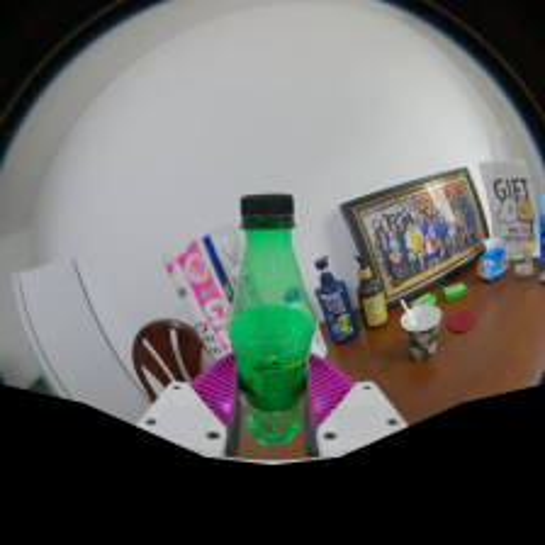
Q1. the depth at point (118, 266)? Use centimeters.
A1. Roughly 78.5 centimeters from the viewpoint.

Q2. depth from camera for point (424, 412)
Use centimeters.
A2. Point (424, 412) sits about 22.3 centimeters away.

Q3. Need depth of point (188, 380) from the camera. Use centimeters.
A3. Depth: 67.8 centimeters.

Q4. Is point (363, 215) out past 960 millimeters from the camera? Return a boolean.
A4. False

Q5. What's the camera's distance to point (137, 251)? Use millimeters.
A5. Close to 756 millimeters.

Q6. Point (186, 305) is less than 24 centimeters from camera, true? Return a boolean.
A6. False

